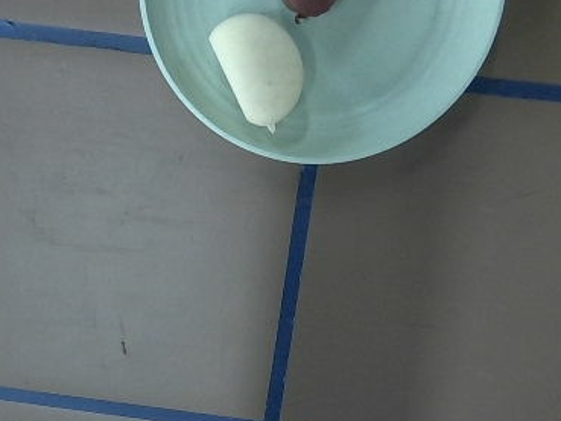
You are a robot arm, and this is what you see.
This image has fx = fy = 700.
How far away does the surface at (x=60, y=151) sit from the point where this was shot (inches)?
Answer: about 16.7 in
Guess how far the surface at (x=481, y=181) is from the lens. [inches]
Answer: about 17.2 in
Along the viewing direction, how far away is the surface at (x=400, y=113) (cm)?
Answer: about 41.2 cm
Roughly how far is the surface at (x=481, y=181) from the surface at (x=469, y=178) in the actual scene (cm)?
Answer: about 0.8 cm
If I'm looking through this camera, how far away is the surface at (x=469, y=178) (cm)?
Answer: about 43.7 cm
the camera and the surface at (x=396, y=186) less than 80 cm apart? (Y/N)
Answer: Y
